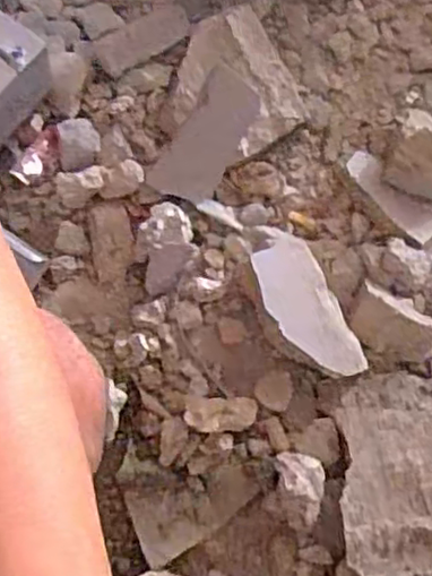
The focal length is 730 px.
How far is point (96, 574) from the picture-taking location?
0.712ft

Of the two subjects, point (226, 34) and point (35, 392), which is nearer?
point (35, 392)

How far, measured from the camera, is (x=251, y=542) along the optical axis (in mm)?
622

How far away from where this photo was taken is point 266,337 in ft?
2.107

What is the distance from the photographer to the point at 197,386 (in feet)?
2.104

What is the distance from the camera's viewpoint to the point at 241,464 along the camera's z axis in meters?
0.626

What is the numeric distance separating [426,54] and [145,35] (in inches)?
11.60

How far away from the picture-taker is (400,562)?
56.9 cm

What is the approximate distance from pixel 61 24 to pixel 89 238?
0.233 metres

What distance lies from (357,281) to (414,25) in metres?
0.296

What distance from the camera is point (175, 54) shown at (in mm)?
718

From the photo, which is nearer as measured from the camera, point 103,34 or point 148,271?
point 148,271

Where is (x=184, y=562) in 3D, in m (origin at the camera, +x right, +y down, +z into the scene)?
(-0.026, 0.221, 0.624)

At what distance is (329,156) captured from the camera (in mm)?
714

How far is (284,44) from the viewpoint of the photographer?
28.75 inches

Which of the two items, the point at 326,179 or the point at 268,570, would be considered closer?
the point at 268,570

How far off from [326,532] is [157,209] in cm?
30.2

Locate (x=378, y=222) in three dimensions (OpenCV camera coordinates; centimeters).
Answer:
(14.9, -6.1, 68.1)

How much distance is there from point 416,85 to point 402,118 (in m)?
0.062

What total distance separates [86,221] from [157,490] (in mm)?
244

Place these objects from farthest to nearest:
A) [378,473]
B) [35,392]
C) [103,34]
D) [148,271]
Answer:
[103,34]
[148,271]
[378,473]
[35,392]

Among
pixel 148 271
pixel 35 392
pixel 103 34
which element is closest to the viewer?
pixel 35 392

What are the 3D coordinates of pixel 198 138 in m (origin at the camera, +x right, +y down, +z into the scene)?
(-0.017, -0.143, 0.690)
